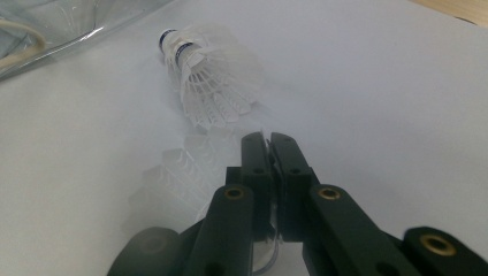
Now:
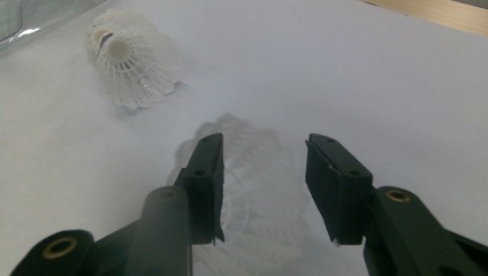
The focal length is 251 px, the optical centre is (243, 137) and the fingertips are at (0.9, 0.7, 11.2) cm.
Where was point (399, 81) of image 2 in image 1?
out of view
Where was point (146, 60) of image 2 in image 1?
[221, 74]
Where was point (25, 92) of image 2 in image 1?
[95, 97]
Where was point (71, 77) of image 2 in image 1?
[141, 84]
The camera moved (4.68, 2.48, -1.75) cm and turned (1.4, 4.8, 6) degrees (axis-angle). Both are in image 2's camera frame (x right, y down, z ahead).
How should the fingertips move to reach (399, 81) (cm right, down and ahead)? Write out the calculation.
Match in image 1: out of view, so can't triangulate
Depth by eye ≈ 21.3 cm
Right of the camera ≈ 13.4 cm
Down from the camera ≈ -4.8 cm
Offset = (right, down, depth) − fingertips = (13.4, -4.8, 21.3) − (0.9, 0.7, 11.2) = (12.5, -5.5, 10.1) cm
Would the fingertips close on that exact spot? no
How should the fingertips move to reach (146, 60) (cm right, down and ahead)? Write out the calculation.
Match in image 1: (221, 74)
Lens distortion: small
Corrected for the turn = (221, 74) rotated by (-1.4, -4.8, -6) degrees = (194, 84)
Disparity in x = 194 − 146 = 48 px
Pixels from centre = 194 − 243 = -49 px
Depth = (focal length × move right − pixels from centre × move ahead) ÷ disparity = (251 × 4.68 − (-49) × (-1.75)) ÷ 48 = (1174.68 − 85.75) ÷ 48 = 1088.93 ÷ 48 = 22.7 cm
Right of the camera = (x − centre x) × depth ÷ focal length = (146 − 243) × 22.7 ÷ 251 = -8.8 cm
Down from the camera = (y − centre y) × depth ÷ focal length = (60 − 137) × 22.7 ÷ 251 = -7.0 cm
Offset = (right, down, depth) − fingertips = (-8.8, -7.0, 22.7) − (0.9, 0.7, 11.2) = (-9.7, -7.7, 11.5) cm
Would the fingertips close on that exact spot? no
